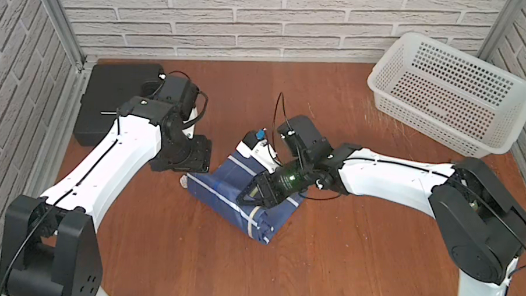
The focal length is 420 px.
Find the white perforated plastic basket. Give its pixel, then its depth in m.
(470, 106), 1.120 m
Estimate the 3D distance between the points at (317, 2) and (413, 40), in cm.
28.8
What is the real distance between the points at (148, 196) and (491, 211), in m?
0.70
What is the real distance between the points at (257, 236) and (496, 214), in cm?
44.0
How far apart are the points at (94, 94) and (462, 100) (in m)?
0.97
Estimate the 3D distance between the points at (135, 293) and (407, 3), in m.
0.95
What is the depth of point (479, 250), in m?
0.49
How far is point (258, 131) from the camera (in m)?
0.82
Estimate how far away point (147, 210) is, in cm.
94.2
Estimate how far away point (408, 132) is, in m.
1.07
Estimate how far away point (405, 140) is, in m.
1.06
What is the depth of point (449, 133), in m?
0.97
